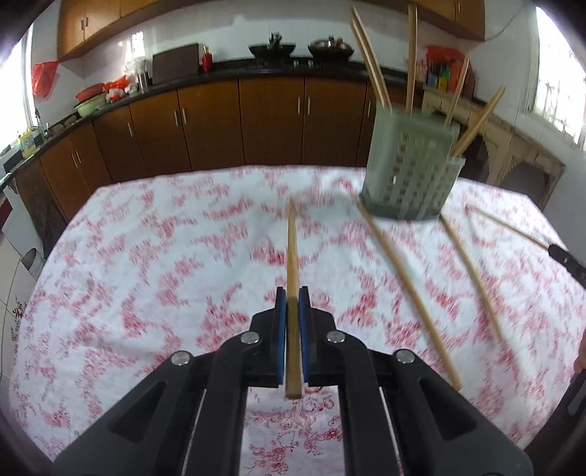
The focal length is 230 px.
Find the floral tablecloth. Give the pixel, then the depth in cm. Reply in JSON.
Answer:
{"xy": [147, 275], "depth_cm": 21.0}

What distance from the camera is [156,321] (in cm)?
17.4

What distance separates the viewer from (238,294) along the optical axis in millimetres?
202

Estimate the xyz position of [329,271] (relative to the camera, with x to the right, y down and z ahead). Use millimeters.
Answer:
(37, 33, 224)

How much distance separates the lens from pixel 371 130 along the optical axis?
1.270 meters

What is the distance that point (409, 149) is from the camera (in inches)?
8.41

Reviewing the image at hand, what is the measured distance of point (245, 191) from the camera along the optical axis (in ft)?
1.053

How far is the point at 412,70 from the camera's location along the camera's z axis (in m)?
0.147

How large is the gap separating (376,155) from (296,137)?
117.0 centimetres

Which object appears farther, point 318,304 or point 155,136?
point 155,136

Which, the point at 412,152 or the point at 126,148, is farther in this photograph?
the point at 126,148

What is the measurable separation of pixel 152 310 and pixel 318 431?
0.183 meters

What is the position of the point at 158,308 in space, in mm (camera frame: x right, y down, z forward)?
(-131, 68, 184)

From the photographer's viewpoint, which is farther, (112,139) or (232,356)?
(112,139)

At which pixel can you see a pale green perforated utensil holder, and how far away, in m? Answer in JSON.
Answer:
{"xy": [410, 172], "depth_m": 0.235}

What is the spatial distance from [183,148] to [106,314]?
1376 millimetres

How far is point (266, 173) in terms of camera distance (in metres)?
0.359

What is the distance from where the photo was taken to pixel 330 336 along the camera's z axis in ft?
0.258

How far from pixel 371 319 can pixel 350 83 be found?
4.354 ft

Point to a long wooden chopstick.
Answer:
(292, 249)
